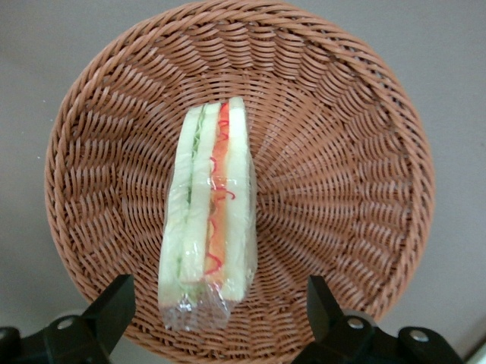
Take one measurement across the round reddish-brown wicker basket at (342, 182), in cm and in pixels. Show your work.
True span ≈ 28.7 cm
Opposite edges: (45, 182), (433, 182)
Span in the image = 433 - 45 = 388 px
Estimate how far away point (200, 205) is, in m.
0.173
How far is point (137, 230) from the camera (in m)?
0.274
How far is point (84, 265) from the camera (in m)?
0.243
